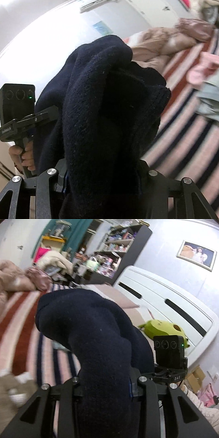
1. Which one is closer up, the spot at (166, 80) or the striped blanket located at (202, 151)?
the striped blanket located at (202, 151)
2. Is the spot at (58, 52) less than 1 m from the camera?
no
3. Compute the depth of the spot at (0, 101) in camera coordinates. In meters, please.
0.160 m
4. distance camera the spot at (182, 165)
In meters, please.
0.242 m
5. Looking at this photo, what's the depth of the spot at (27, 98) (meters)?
0.206 m
